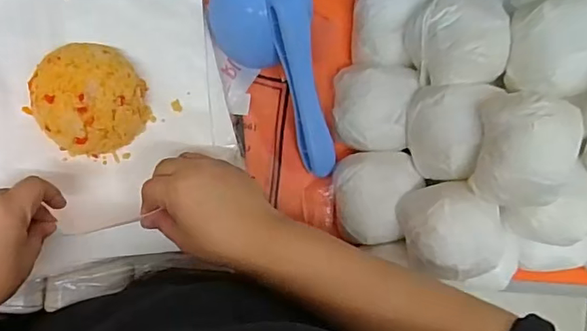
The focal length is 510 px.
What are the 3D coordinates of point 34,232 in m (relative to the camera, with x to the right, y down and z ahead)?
(-0.200, 0.051, 0.362)

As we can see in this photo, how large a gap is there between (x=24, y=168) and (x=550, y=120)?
419 mm

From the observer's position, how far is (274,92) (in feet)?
1.63

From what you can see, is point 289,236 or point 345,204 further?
point 345,204

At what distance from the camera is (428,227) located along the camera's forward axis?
17.61 inches

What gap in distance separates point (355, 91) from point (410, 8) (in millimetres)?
82

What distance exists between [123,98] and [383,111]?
0.22 metres

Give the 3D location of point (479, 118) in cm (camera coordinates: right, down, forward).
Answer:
(14.2, -3.5, 45.4)

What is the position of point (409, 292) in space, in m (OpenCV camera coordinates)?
(0.072, 0.084, 0.354)

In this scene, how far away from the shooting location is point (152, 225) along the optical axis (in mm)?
407

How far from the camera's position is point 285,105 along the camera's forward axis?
0.50 m

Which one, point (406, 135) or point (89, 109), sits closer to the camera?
point (89, 109)

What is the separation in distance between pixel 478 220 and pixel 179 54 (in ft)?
0.95

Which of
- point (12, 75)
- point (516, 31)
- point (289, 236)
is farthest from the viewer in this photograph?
point (516, 31)

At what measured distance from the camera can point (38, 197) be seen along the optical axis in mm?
336

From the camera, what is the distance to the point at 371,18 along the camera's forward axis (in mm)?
493

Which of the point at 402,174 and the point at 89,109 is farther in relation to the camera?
the point at 402,174

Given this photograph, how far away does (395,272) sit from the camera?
363 millimetres

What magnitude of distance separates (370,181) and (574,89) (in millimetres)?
163

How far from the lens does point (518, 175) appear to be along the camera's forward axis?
0.43m

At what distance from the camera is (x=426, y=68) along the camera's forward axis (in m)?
0.47

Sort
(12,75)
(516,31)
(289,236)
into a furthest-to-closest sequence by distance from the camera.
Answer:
(516,31)
(12,75)
(289,236)

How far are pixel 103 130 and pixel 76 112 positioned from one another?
0.085ft
